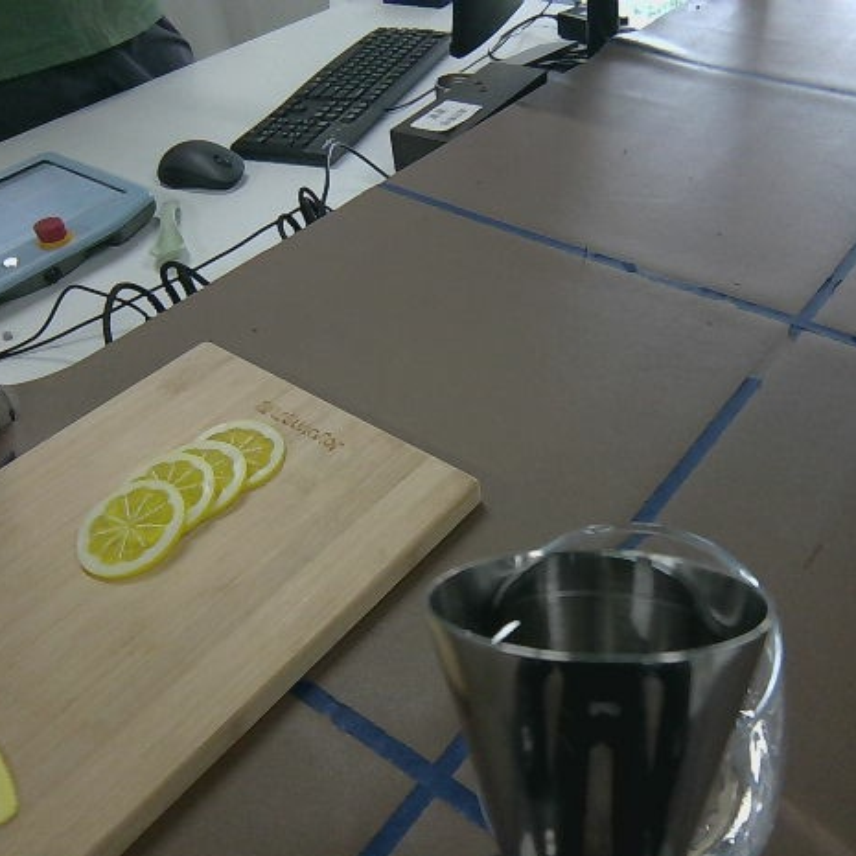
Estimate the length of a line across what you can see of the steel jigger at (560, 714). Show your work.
True size: about 6.6 cm
Edges: (459, 714), (739, 714)
Apparent size = 739 - 459 = 280 px
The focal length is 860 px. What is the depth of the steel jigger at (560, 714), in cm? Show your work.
Distance from the camera = focal length * true size / apparent size = 860 * 6.6 / 280 = 20.3 cm
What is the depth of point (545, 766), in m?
0.195
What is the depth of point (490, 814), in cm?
21.3
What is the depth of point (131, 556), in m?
0.439
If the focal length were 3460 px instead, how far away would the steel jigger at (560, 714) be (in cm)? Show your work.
Distance from the camera = focal length * true size / apparent size = 3460 * 6.6 / 280 = 81.6 cm
